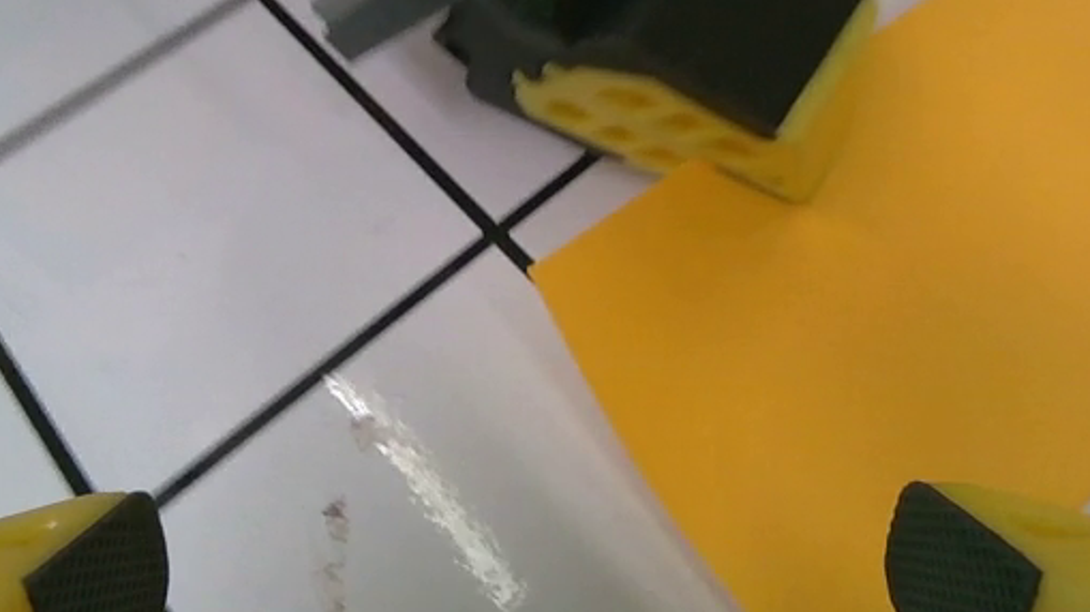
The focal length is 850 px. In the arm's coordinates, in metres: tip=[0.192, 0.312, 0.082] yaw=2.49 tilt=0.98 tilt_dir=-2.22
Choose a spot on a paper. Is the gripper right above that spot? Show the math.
Paper: at (973, 309)
Spot straight below the gripper: (531, 602)
Gap right in the picture ≈ 0.094 m
Gap up in the picture ≈ 0.054 m
Picture right, in the arm's axes = (cos(yaw), sin(yaw)) = (cos(2.49), sin(2.49)) = (-0.795, 0.606)
Picture up, in the arm's axes = (-sin(yaw), cos(yaw)) = (-0.606, -0.795)
Move = gap right × picture right + gap up × picture up = 0.094 × (-0.795, 0.606) + 0.054 × (-0.606, -0.795) = (-0.107, 0.014) m
New position = tip + move = (0.192, 0.312) + (-0.107, 0.014) = (0.085, 0.326) m
Distance to move = √((-0.107)² + 0.014²) = 0.108 m
Lined up (within 0.02 m)? 0.108 ≥ 0.02, so no
